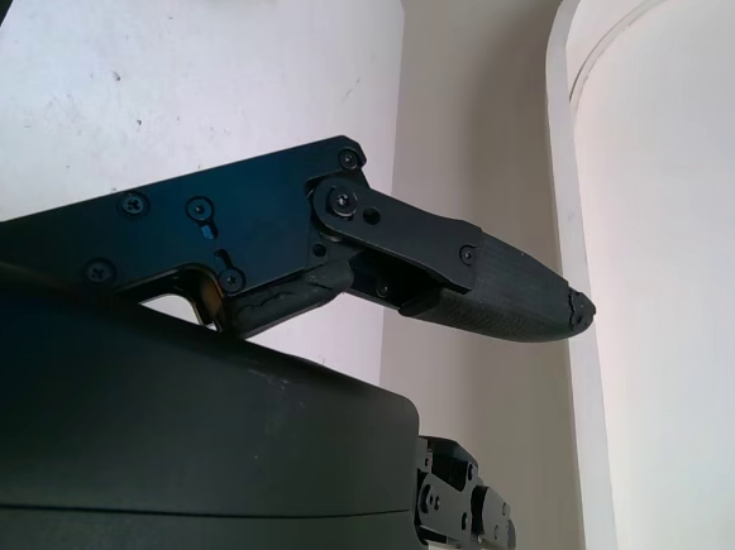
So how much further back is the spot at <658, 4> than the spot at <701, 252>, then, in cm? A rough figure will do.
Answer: Roughly 24 cm.
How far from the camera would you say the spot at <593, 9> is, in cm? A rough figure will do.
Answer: Roughly 100 cm.
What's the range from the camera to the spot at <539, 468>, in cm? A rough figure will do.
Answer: Roughly 67 cm.
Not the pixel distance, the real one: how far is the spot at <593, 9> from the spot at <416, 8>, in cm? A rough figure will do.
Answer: Roughly 37 cm.
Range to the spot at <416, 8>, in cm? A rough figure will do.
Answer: Roughly 98 cm.
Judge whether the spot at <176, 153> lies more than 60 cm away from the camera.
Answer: No.
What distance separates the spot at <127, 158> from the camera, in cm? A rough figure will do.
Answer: Roughly 28 cm.
